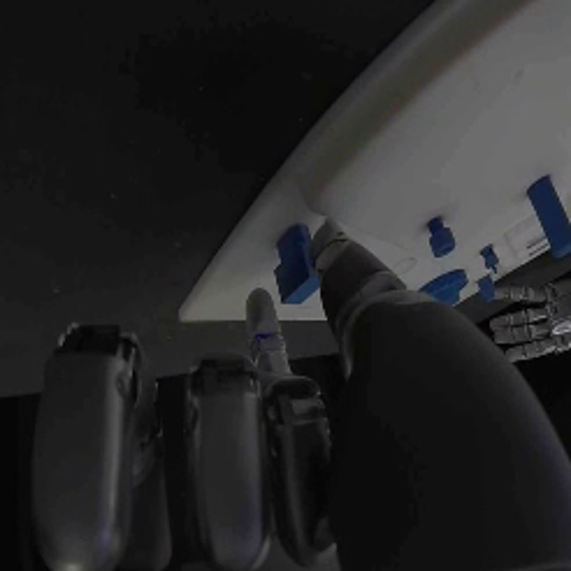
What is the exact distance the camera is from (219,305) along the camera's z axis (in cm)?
19.7

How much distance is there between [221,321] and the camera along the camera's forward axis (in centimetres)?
23.0

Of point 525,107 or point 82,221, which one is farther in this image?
point 82,221

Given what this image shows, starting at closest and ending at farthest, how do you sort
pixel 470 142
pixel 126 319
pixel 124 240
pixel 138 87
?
pixel 138 87 → pixel 470 142 → pixel 124 240 → pixel 126 319

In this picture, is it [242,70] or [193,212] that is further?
[193,212]

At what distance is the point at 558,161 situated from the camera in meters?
0.12

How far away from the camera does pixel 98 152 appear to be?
0.09 metres

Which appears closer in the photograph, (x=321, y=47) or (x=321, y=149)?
(x=321, y=47)

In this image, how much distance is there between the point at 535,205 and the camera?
0.14m

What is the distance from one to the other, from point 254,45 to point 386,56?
4.2 centimetres

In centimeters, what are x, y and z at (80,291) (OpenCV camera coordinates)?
(-10.7, -0.1, 14.6)

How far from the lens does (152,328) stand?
20.4 cm

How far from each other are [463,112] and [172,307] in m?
0.17

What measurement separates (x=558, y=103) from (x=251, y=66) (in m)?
0.12

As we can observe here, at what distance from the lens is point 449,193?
0.13m

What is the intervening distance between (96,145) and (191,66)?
1.48 inches

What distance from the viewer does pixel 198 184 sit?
12.1 centimetres

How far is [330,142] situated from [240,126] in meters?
0.03

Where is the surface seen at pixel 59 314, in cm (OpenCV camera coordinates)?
(-12.8, 0.9, 15.3)

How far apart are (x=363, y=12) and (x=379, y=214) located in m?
0.07

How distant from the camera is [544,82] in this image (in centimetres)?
8.1

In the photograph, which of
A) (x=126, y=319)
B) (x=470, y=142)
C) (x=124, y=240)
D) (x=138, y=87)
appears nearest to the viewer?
(x=138, y=87)

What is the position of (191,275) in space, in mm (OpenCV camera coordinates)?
(-51, -5, 169)
